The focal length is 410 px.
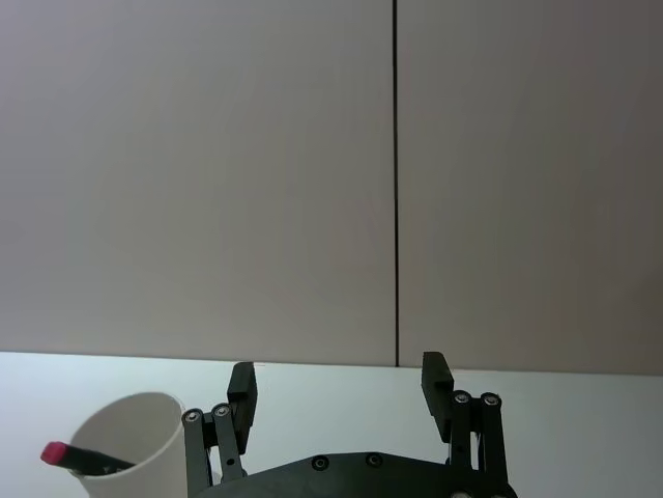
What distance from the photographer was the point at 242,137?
441mm

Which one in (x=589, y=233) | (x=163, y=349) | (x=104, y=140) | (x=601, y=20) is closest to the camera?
(x=601, y=20)

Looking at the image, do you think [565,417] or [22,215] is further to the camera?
[22,215]

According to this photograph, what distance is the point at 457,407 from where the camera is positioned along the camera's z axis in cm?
14.6

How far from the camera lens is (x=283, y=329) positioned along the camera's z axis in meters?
0.534

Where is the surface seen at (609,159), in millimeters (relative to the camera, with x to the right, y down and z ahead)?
(267, -86, 385)

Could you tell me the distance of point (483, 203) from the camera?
0.424 meters

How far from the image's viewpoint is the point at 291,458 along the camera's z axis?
44.3 cm

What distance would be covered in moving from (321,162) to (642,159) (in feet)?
1.012

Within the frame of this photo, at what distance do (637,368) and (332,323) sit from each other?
35.9 cm

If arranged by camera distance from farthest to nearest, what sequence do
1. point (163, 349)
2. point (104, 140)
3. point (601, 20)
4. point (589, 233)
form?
point (163, 349) → point (104, 140) → point (589, 233) → point (601, 20)

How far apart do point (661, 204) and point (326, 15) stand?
14.56 inches

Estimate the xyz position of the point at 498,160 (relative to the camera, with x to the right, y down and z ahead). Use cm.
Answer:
(16.8, -8.9, 40.4)

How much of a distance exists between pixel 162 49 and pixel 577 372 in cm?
60.8

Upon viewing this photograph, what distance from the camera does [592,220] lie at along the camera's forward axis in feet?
1.346

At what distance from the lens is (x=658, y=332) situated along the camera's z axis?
445 mm

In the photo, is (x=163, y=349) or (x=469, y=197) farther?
(x=163, y=349)

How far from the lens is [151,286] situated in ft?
1.786

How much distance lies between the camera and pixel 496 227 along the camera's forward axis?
1.414 ft

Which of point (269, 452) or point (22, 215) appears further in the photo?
point (22, 215)

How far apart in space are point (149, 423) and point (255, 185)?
259 millimetres

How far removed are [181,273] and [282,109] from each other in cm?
24.9

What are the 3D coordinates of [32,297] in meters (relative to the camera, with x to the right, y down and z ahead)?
(-0.431, 0.069, 0.586)
